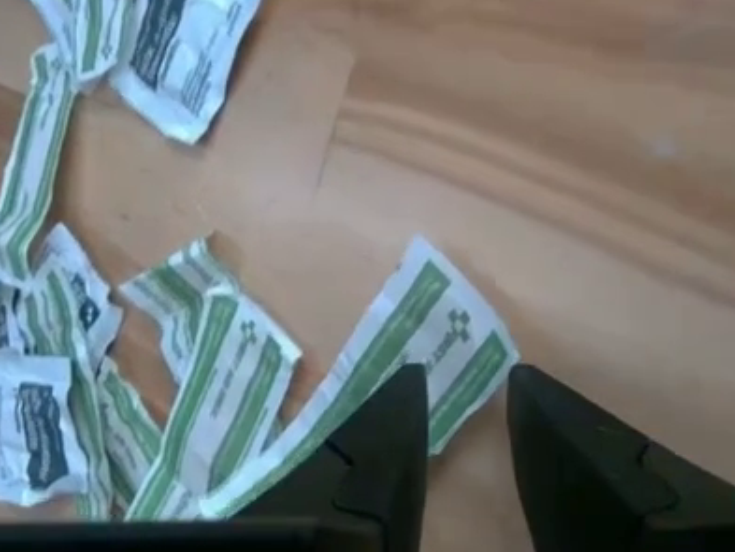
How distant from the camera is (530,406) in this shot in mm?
88

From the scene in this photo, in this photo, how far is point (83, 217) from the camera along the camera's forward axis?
0.201m

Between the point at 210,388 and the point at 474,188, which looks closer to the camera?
the point at 474,188

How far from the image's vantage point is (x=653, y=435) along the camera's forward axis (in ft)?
0.309

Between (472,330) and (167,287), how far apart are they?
95 mm

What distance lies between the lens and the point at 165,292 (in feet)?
0.562

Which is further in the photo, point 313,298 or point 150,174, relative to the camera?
point 150,174

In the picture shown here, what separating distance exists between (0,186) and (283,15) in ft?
0.488

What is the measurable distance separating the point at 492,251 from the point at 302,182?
53 mm

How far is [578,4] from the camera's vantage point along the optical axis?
105mm

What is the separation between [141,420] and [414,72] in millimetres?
120

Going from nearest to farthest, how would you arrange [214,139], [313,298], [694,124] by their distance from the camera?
[694,124]
[313,298]
[214,139]

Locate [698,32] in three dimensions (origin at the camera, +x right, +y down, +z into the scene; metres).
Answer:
(0.053, -0.039, 0.093)

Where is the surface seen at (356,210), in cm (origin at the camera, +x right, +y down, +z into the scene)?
(-0.2, -1.4, 13.4)

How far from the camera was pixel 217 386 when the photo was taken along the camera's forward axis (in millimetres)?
155

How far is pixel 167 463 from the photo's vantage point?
0.536ft

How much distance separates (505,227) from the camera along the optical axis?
0.112 m

